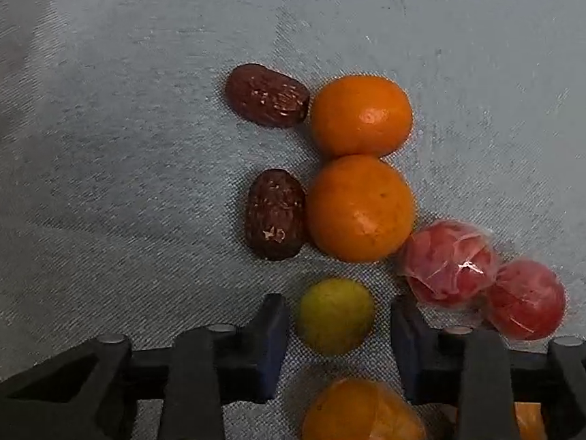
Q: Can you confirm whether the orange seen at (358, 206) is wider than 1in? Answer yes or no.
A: yes
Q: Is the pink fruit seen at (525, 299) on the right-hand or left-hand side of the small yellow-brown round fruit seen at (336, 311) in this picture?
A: right
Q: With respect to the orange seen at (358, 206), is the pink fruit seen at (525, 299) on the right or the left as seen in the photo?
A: right
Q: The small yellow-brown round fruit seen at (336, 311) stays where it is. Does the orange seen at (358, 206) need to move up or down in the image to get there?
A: down
